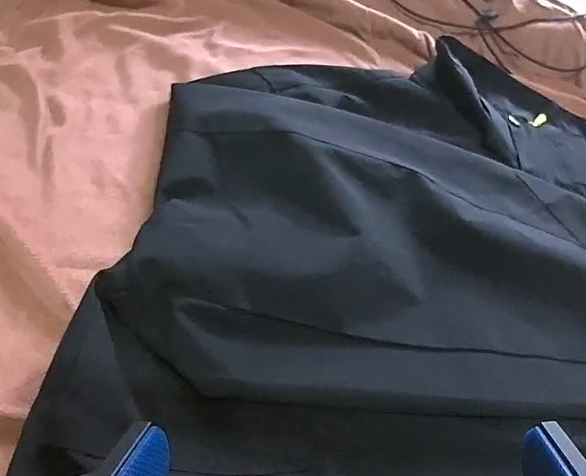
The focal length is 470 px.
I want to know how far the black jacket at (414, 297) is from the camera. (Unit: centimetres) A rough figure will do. 24 centimetres
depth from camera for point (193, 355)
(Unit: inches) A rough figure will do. 8 inches
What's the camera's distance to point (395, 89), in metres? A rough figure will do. 0.38 metres
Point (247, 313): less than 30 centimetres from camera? Yes
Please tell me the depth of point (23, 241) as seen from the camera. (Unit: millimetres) 232 millimetres
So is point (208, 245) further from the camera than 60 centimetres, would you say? No
